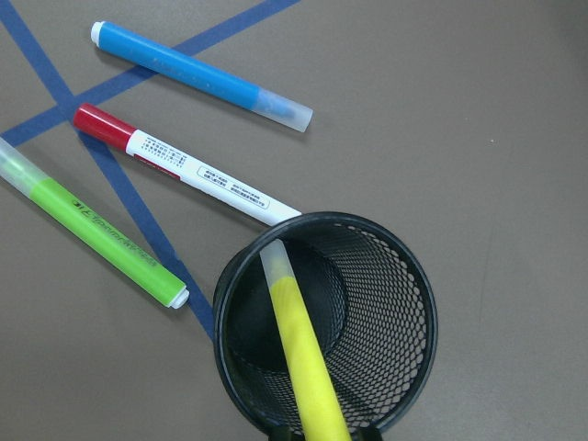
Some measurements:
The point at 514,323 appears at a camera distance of 0.29 meters.
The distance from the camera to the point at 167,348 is 0.24 meters.
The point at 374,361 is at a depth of 0.21 meters.
